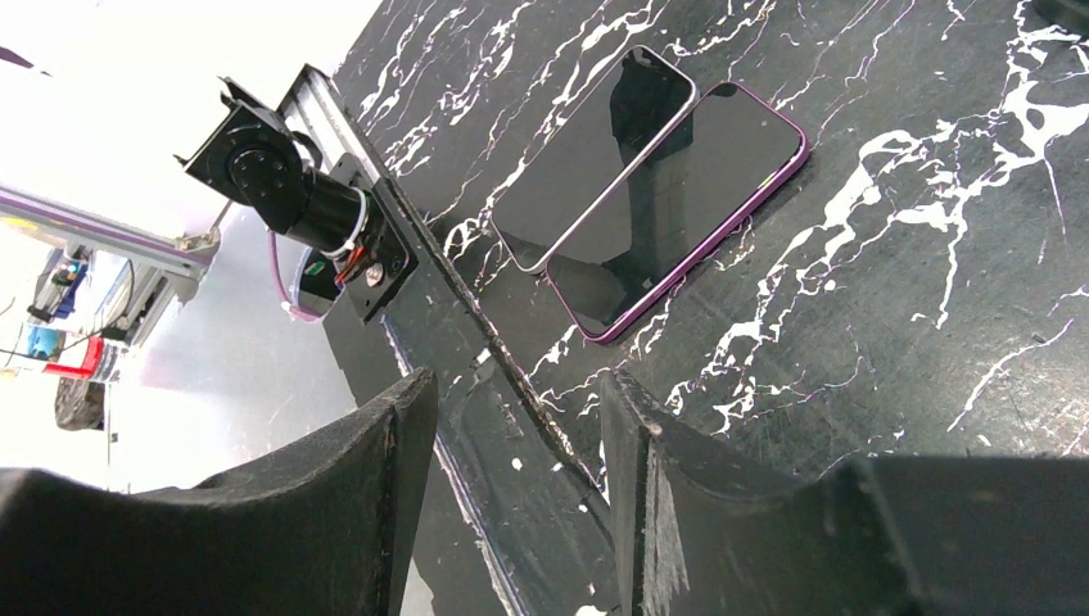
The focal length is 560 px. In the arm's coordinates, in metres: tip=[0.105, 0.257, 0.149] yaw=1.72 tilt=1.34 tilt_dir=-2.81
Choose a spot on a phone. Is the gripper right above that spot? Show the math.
Phone: at (731, 153)
Going straight down, the gripper lands at: (718, 447)
Offset right in the picture ≈ 0.032 m
Offset up in the picture ≈ 0.140 m
Picture right, in the arm's axes = (cos(yaw), sin(yaw)) = (cos(1.72), sin(1.72)) = (-0.149, 0.989)
Picture up, in the arm's axes = (-sin(yaw), cos(yaw)) = (-0.989, -0.149)
Move = offset right × picture right + offset up × picture up = 0.032 × (-0.149, 0.989) + 0.140 × (-0.989, -0.149) = (-0.143, 0.011) m
Target = tip + move = (0.105, 0.257) + (-0.143, 0.011) = (-0.038, 0.268) m
Distance to move = √((-0.143)² + 0.011²) = 0.143 m
Lined up (within 0.02 m)? 0.143 ≥ 0.02, so no
